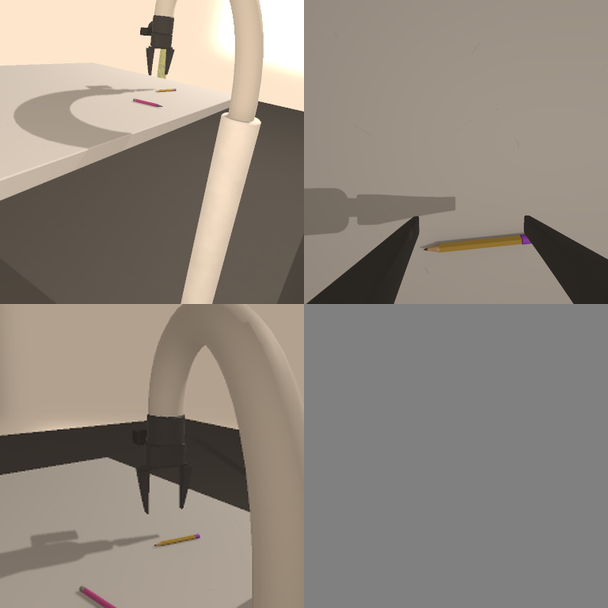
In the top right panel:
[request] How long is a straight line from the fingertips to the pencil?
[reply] approx 5.3 centimeters
